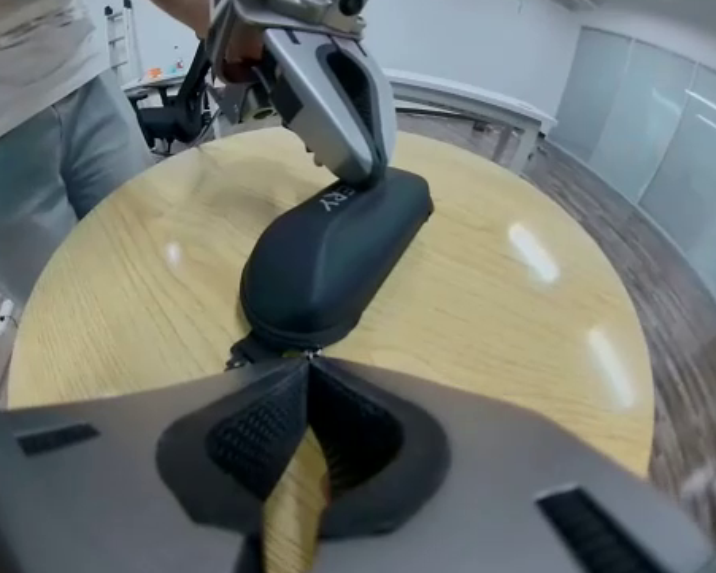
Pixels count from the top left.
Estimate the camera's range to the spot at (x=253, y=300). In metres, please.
0.113
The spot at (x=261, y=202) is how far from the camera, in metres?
0.206
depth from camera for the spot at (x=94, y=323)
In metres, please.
0.108
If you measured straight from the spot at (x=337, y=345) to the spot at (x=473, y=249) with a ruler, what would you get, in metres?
0.142
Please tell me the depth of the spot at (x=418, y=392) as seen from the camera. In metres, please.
0.085
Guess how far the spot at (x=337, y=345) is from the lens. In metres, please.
0.141
